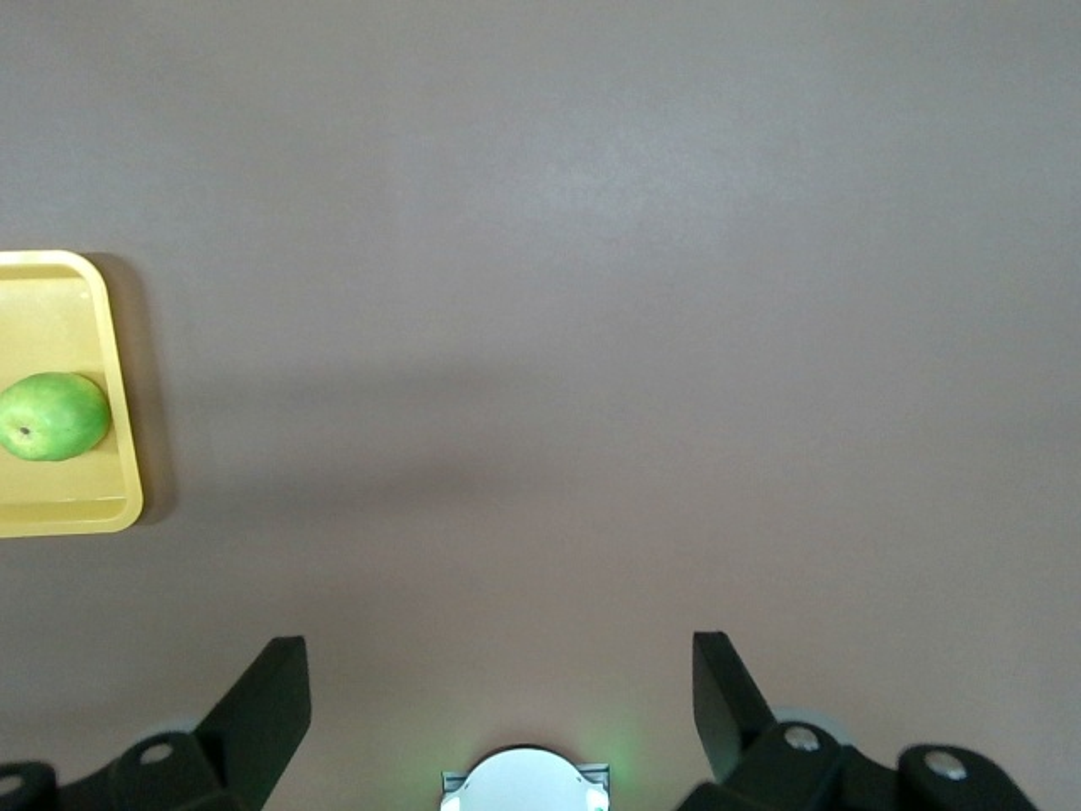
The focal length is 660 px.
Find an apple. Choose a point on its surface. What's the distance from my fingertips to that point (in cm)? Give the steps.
Where the fingertips would meet: at (501, 646), depth ≈ 16.4 cm
Apple: at (54, 416), depth ≈ 55.9 cm
Forward = object depth - fingertip depth = 55.9 - 16.4 = 39.5 cm
Right of the fingertips ≈ -41.2 cm
Down from the fingertips ≈ -5.3 cm
Distance = √(forward² + right² + down²) = √(39.5² + (-41.2)² + (-5.3)²) = 57.3 cm
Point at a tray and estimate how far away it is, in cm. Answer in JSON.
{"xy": [76, 507], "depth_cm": 63.5}
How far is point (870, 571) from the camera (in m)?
0.69
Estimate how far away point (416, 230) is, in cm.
60.1
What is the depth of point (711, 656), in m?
0.14
